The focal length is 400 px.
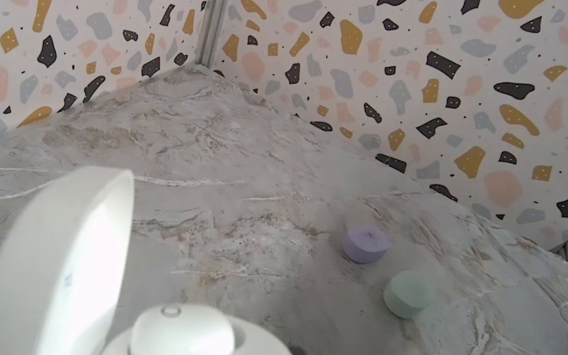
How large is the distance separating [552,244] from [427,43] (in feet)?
1.25

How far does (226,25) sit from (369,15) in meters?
0.29

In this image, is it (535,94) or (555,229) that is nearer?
(535,94)

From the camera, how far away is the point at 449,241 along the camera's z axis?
653 mm

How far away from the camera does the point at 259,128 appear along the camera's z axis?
27.89 inches

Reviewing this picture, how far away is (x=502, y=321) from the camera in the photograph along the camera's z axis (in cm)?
56.0

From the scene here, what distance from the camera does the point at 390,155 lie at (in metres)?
0.84

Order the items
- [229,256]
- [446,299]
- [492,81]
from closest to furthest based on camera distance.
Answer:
[229,256] < [446,299] < [492,81]

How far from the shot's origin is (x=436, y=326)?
0.51 metres

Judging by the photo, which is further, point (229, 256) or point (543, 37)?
point (543, 37)

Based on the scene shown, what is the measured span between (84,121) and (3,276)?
0.55m

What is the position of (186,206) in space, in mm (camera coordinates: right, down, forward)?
(-124, 35, 493)

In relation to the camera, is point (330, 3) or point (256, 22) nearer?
point (330, 3)

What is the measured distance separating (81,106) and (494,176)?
71.8 cm

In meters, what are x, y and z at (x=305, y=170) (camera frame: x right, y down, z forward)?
(0.028, -0.010, 0.658)

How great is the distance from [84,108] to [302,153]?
370 millimetres

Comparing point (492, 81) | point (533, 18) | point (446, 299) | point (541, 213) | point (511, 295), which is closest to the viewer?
point (446, 299)

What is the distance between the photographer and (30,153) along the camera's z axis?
0.45 metres

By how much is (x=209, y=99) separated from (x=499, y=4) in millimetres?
478

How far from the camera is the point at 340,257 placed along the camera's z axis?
531 millimetres

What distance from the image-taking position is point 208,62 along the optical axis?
89.3 cm

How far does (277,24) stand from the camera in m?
0.82

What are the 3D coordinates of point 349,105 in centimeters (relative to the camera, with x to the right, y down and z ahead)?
(11.9, -13.3, 82.9)
